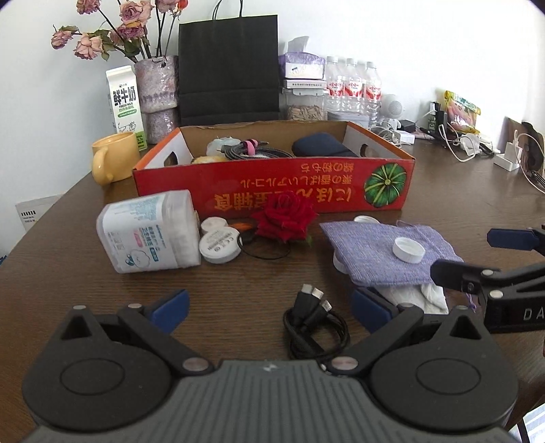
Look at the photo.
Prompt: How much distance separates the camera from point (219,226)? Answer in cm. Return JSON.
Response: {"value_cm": 25.9}

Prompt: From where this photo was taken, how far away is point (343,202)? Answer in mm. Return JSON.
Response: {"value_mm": 287}

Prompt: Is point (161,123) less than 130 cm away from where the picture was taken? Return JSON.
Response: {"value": true}

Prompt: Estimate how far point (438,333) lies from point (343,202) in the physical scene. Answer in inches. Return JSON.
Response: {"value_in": 9.1}

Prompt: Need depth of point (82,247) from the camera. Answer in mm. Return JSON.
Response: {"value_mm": 245}

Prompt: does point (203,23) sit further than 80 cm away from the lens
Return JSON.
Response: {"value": false}

